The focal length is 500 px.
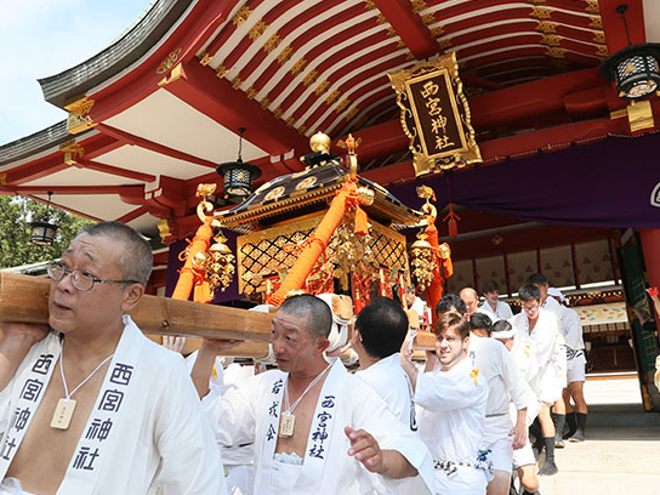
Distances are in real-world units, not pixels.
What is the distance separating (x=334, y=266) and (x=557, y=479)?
260cm

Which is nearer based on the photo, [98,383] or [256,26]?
[98,383]

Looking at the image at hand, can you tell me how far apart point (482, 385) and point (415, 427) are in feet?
2.13

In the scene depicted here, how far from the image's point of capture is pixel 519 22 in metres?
6.07

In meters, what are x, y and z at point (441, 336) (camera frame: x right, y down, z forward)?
(0.74, 0.59, 3.31)

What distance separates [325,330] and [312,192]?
2.10 meters

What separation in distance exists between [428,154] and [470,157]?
54cm

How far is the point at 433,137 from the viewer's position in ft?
21.4

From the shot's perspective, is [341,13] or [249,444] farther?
[341,13]

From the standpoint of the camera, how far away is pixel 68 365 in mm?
1476

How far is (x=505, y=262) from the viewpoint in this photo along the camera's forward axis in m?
9.13

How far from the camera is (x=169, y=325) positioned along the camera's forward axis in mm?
1668

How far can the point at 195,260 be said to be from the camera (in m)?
4.48

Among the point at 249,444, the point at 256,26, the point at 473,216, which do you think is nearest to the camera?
the point at 249,444

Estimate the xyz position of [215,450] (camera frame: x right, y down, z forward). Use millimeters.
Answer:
(-340, 606, 1544)

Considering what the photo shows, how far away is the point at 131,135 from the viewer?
23.5 ft

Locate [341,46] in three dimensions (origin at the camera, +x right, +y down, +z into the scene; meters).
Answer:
(0.16, -2.71, 6.63)

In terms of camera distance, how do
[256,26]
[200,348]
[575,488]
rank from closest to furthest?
1. [200,348]
2. [575,488]
3. [256,26]

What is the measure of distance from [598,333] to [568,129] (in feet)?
18.6

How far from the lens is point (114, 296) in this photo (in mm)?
1429

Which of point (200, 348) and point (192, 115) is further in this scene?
point (192, 115)

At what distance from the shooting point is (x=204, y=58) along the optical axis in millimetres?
5926

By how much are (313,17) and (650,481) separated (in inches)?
228
